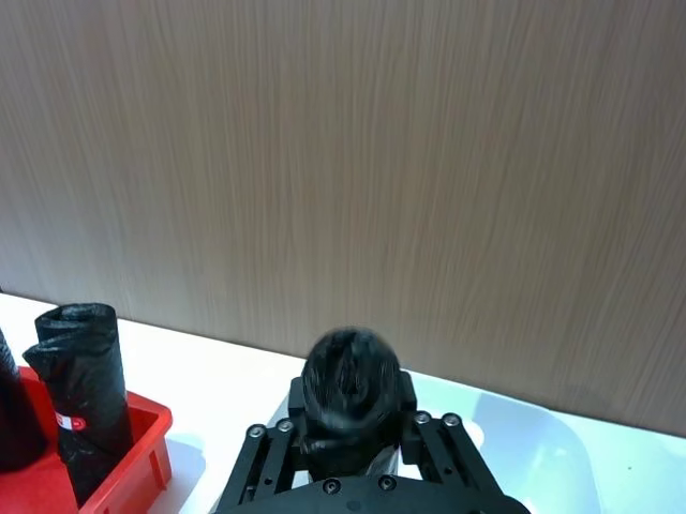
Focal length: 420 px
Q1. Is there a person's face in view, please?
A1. No, there isn't.

Q2. how far away is the point at column 251, row 240 from the camera in this shot
A2. Close to 17.1in.

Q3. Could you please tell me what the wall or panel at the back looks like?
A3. Light brown wood grain.

Q4. Would you say the point at column 643, row 74 or the point at column 388, row 455 is farther from the camera?
A4. The point at column 643, row 74 is further.

Q5. Say whether the point at column 194, row 144 is located less than 10in from the camera that shot this.
A5. no

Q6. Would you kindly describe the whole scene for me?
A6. A black gripper reaches in from the bottom, holding a shiny black wrapped item over a white surface. To the left, a red bin holds more black wrapped items, one with a red and white label. A clear, shiny container seems to sit behind the gripper, and a wood-grain panel fills the background.

Q7. Is the tall black wrapped pack at column 348, row 375 nearer to the point the photo was taken from than the point at column 511, row 276?
A7. yes

